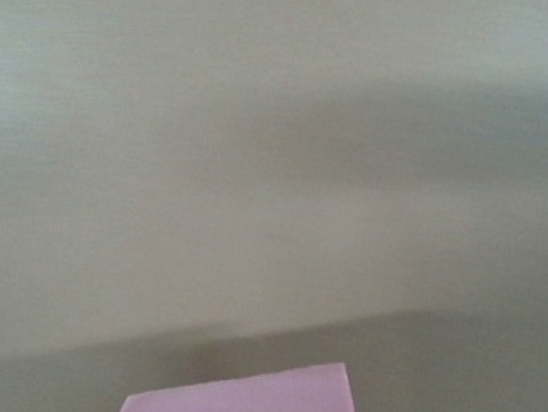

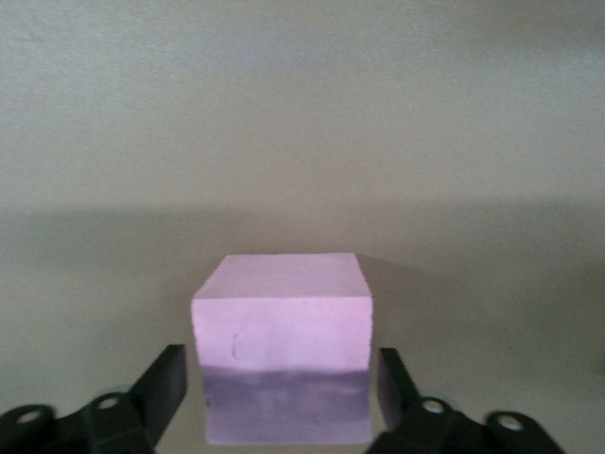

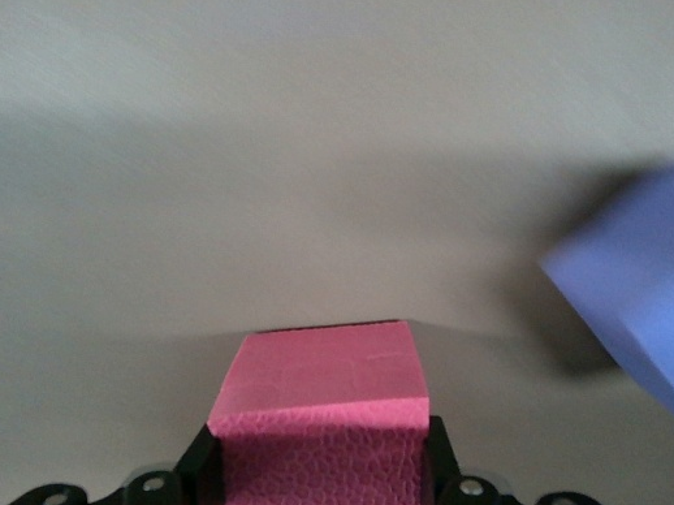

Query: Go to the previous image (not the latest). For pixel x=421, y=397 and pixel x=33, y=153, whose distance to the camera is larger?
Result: Pixel x=33, y=153
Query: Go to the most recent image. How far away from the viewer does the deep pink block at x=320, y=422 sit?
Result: 13.4 cm
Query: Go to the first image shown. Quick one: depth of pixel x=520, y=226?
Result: 22.4 cm
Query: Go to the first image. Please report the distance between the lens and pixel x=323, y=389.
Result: 15.4 cm
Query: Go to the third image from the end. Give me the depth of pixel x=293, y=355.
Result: 22.7 cm
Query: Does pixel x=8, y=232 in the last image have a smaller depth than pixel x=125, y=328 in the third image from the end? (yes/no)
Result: Yes
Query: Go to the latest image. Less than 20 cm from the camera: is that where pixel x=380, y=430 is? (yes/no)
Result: Yes
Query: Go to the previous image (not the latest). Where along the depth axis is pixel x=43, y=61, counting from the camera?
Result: 15.8 cm
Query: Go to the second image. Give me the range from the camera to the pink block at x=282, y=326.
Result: 12.4 cm
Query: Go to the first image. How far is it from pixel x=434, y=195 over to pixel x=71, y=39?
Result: 12.8 cm
